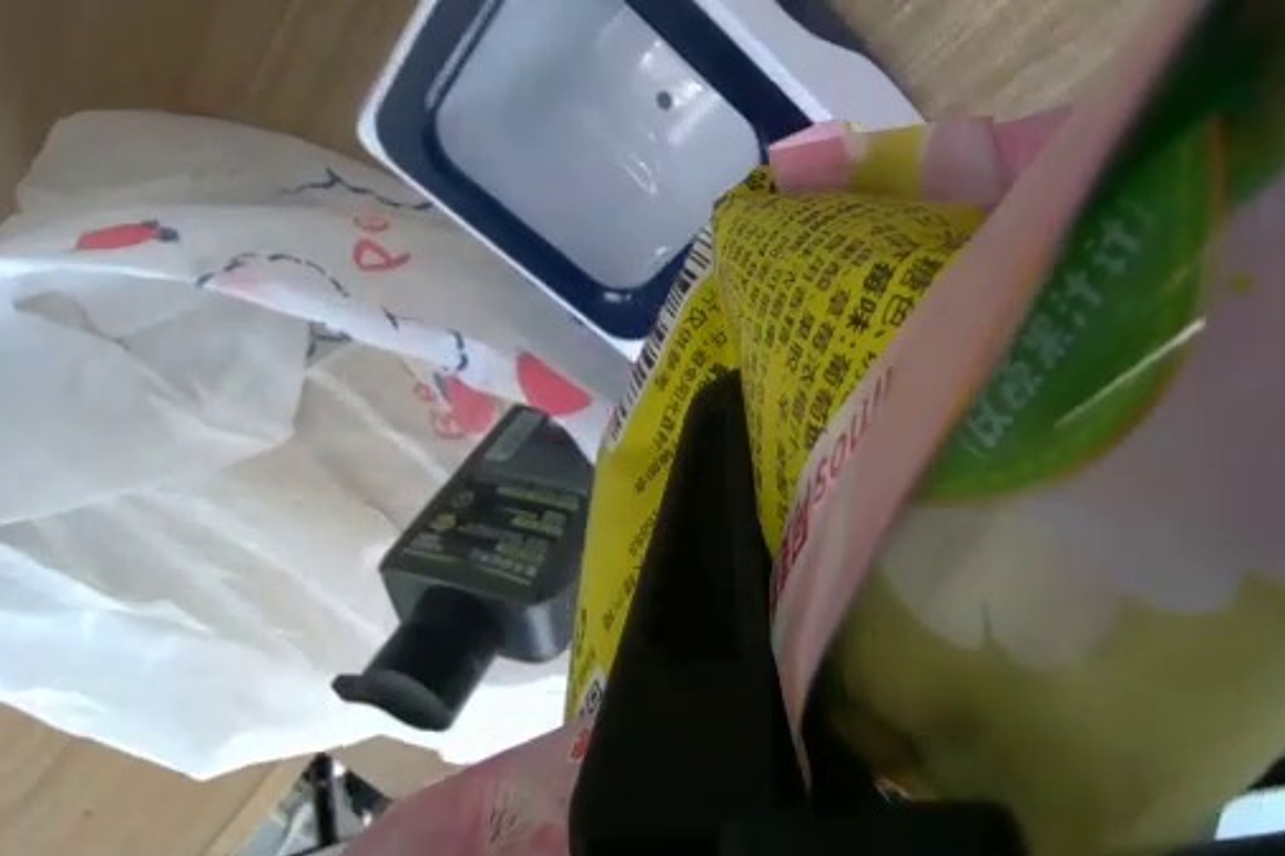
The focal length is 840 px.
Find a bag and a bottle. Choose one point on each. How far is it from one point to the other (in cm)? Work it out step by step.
Bag: pixel (128, 458), depth: about 34.2 cm
Bottle: pixel (481, 547), depth: about 27.2 cm
Offset in the image plane: about 16.8 cm
Depth offset = 34.2 - 27.2 = 7.0 cm
Total distance = sqrt(offset in the image plane^2 + depth offset^2) = sqrt(16.8^2 + 7.0^2) = 18.2 cm
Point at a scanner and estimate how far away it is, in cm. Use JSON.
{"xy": [595, 128], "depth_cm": 19.3}
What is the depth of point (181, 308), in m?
0.33
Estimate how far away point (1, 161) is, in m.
0.36
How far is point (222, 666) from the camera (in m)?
0.31
